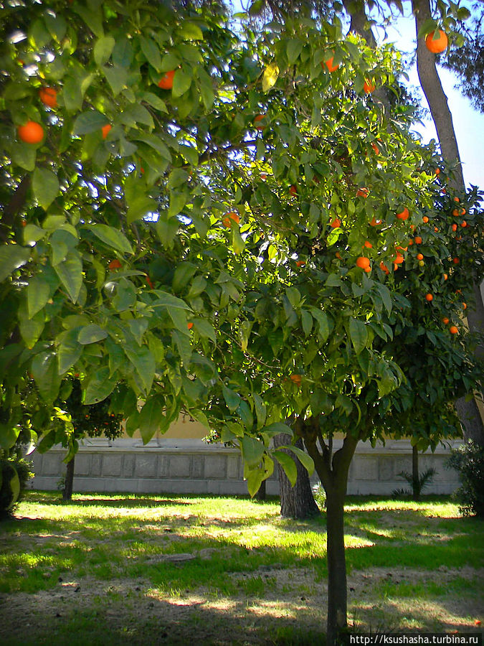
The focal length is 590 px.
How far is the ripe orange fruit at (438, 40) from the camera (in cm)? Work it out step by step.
Edges: (437, 30), (437, 54)
True size ≈ 7.5 cm
Size in pixels = 54 - 30 = 24 px
Depth = focal length · true size / size in pixels = 590 · 7.5 / 24 = 184.4 cm
